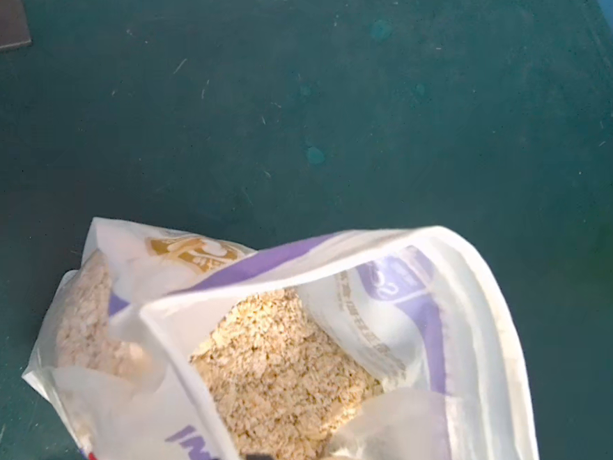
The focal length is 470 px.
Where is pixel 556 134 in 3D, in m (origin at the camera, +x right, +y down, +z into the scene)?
(0.206, -0.076, 0.420)

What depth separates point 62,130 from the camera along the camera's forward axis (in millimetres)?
266

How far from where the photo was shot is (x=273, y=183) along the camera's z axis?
316 mm

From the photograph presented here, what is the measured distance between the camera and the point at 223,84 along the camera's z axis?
31.1 centimetres

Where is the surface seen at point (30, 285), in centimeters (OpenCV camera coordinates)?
(-15.7, 3.0, 25.0)

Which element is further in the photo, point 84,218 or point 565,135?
point 565,135

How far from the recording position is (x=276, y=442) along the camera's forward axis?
184mm

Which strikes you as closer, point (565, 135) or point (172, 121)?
point (172, 121)

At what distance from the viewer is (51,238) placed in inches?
10.12

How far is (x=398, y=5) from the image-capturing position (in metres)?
0.378

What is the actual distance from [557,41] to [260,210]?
0.317 metres

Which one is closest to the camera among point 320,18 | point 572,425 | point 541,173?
point 320,18

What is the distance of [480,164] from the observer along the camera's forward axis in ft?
1.263

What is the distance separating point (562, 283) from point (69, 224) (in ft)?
1.201

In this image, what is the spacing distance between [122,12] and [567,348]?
398 mm

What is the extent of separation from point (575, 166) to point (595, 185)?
24 millimetres

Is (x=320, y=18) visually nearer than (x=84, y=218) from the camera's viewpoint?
No

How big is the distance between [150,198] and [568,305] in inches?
12.87

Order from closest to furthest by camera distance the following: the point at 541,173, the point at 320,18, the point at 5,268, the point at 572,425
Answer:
1. the point at 5,268
2. the point at 320,18
3. the point at 572,425
4. the point at 541,173

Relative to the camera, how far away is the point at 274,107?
32.3 centimetres

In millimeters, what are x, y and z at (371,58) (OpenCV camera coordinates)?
(48, -123, 360)

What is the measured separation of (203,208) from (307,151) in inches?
3.32

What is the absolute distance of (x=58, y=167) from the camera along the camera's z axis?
0.863ft
